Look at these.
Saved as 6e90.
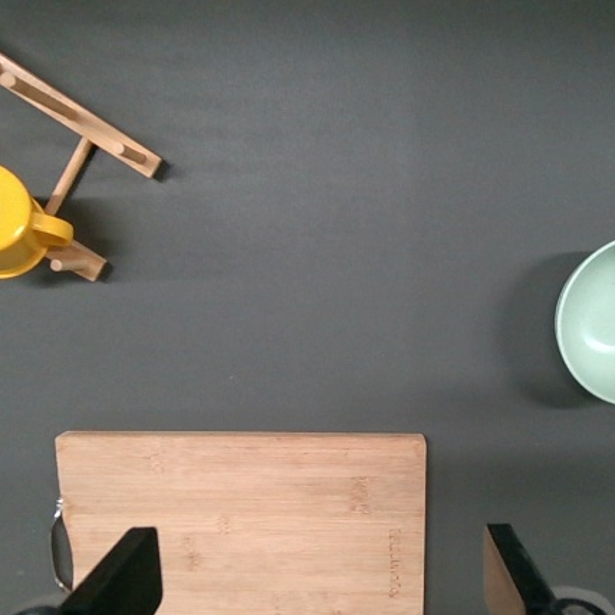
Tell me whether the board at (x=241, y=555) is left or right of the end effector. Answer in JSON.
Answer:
{"estimate": "left"}
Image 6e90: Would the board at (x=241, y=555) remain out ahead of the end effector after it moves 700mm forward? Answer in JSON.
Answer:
{"estimate": false}
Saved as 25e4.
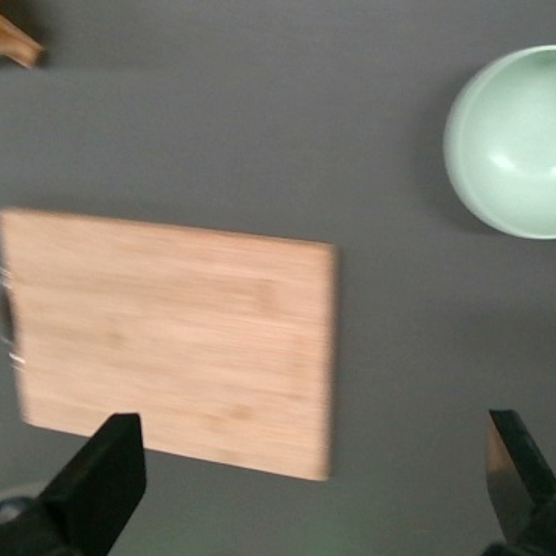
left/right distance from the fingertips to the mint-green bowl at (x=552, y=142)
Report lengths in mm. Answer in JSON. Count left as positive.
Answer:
{"left_mm": -160}
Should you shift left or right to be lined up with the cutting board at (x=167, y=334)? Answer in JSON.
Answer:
{"estimate": "left"}
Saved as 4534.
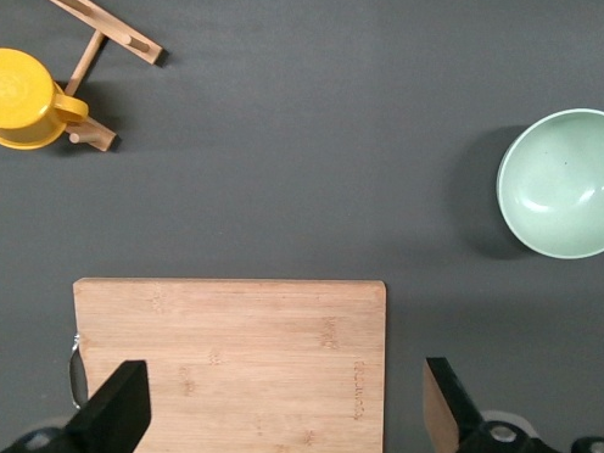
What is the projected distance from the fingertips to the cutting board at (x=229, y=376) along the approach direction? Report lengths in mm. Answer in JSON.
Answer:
{"estimate_mm": 331}
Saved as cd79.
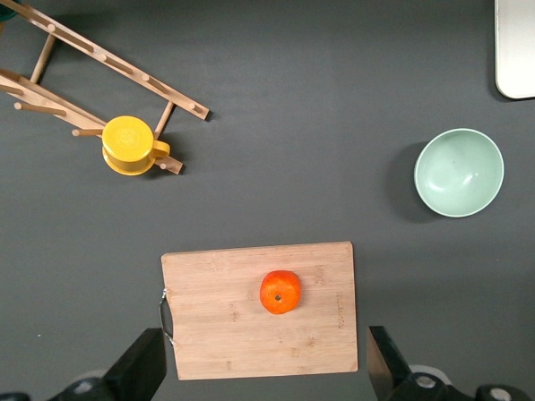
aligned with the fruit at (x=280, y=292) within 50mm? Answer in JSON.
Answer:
{"estimate": false}
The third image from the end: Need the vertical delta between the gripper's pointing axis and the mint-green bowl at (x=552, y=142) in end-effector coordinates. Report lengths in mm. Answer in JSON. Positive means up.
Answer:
{"up_mm": 101}
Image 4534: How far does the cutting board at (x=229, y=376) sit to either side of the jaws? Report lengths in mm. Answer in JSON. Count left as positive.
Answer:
{"left_mm": 85}
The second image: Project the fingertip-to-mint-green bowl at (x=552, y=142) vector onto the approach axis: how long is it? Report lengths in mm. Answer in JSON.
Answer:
{"estimate_mm": 292}
